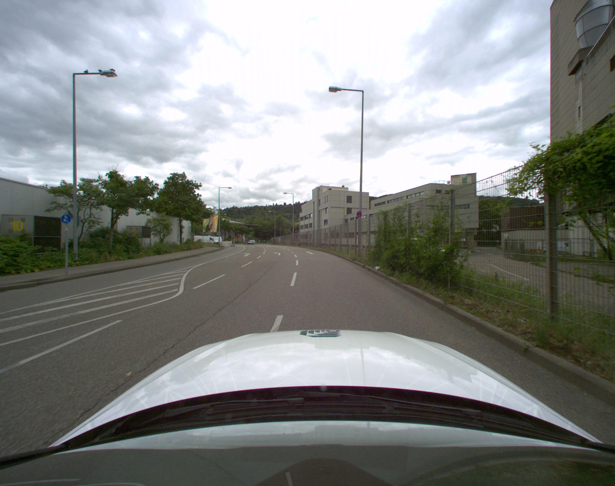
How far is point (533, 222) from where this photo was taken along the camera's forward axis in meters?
3.55

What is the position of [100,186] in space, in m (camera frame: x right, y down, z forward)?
(-13.50, -3.63, 16.52)

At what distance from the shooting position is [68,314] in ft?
18.0

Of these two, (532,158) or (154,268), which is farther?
(154,268)

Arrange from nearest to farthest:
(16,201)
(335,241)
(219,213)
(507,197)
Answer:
(507,197), (16,201), (335,241), (219,213)

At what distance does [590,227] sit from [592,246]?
0.23 metres

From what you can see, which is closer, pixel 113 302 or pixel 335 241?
pixel 113 302

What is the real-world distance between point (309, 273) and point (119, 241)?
57.0 ft

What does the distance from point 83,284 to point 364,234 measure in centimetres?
1308

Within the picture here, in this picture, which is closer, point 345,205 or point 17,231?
point 17,231

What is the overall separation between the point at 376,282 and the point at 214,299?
507 cm

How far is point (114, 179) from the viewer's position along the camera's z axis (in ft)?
58.1

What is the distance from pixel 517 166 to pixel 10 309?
11.0 meters

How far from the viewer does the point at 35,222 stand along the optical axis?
13.5 metres

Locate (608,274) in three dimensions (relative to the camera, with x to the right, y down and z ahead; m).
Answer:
(3.34, 0.34, 2.59)

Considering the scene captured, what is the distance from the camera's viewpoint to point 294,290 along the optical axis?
722 cm

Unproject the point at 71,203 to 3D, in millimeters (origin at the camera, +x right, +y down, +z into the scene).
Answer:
(-16586, -2761, 17932)

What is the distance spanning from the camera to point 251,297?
21.8 ft

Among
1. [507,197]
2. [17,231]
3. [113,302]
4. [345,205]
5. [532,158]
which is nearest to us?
[532,158]

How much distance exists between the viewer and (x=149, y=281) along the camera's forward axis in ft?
31.8

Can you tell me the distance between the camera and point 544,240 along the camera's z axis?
11.0ft

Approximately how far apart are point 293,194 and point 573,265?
52.3 metres

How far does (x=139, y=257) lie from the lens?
65.6ft
